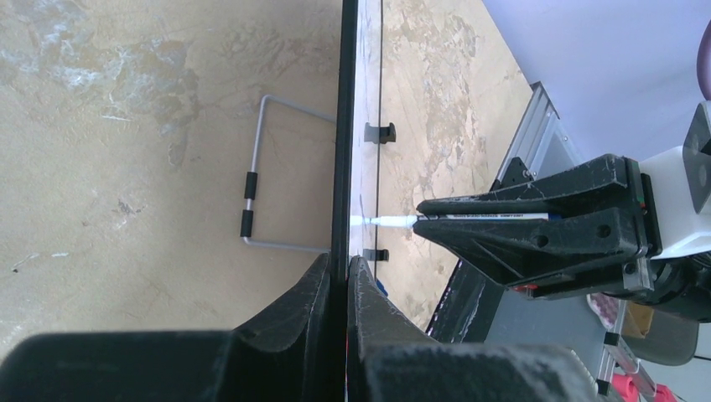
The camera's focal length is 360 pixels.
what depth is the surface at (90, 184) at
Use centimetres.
roughly 28 cm
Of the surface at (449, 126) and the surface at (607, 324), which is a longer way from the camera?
the surface at (607, 324)
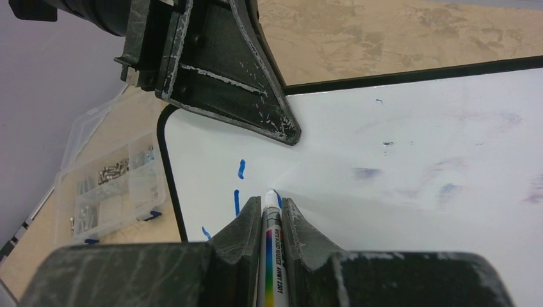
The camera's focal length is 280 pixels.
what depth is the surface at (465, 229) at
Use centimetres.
roughly 16 cm
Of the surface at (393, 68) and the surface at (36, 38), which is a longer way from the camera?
the surface at (36, 38)
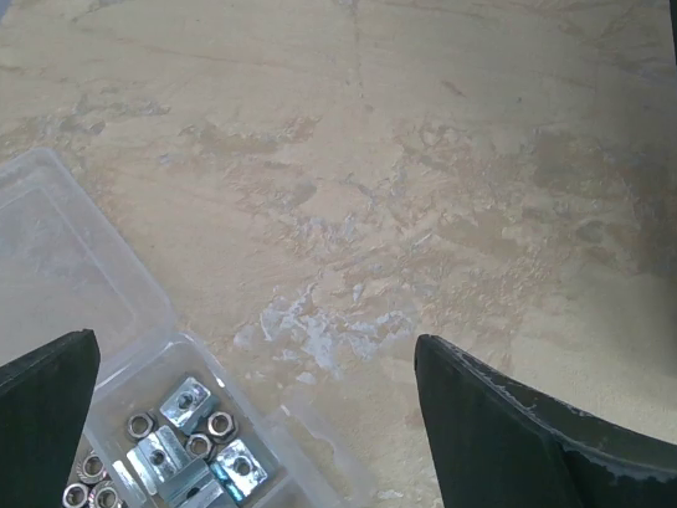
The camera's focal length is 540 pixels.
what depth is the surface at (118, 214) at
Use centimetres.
roughly 25 cm
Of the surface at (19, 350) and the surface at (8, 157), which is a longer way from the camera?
the surface at (8, 157)
